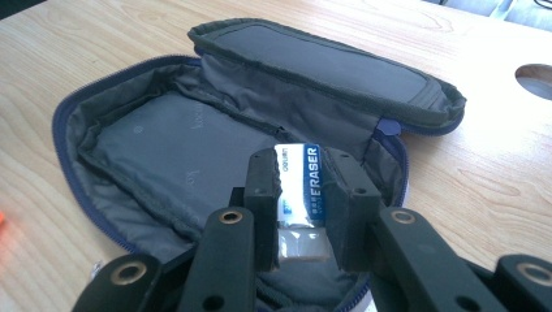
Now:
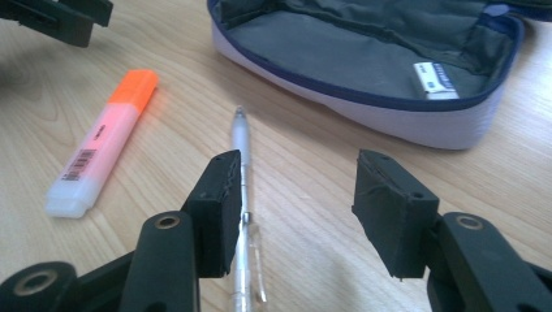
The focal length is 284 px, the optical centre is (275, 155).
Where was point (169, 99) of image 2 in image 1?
[19, 242]
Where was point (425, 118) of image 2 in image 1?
out of view
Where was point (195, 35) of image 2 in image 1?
hidden
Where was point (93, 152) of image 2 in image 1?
out of view
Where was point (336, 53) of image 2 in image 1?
[224, 166]
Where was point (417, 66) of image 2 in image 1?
hidden
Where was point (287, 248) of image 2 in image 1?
out of view
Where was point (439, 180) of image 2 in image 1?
out of view
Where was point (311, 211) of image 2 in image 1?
out of view
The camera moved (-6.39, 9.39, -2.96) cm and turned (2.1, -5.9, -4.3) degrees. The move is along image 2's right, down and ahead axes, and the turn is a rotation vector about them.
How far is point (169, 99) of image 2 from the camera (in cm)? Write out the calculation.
Match in image 1: (19, 242)
Lens distortion: small
Corrected for the turn = (19, 242) rotated by (-2.1, 5.9, 4.3) degrees = (60, 229)
Parallax in y = 229 - 99 = 130 px
Pixels from centre = 229 - 155 = 74 px
Depth = (focal length × move down - pixels from centre × move ahead) / parallax = (284 × 9.39 - 74 × (-2.96)) / 130 = (2666.76 - (-219.04)) / 130 = 2885.8 / 130 = 22.2 cm
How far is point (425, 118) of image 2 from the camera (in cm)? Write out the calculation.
Match in image 1: out of view, so can't triangulate
Depth by eye ≈ 14.5 cm
